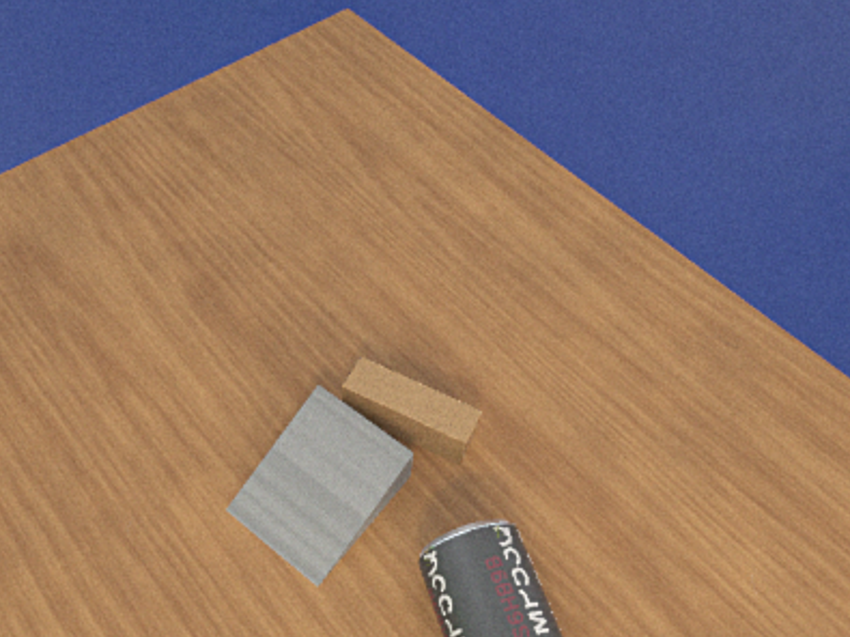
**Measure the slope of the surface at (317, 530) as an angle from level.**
21°

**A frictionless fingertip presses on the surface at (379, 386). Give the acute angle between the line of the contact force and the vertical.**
1°

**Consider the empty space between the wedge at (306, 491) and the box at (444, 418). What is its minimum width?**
0.010 m

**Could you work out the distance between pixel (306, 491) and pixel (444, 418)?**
0.106 m

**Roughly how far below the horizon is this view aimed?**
54°

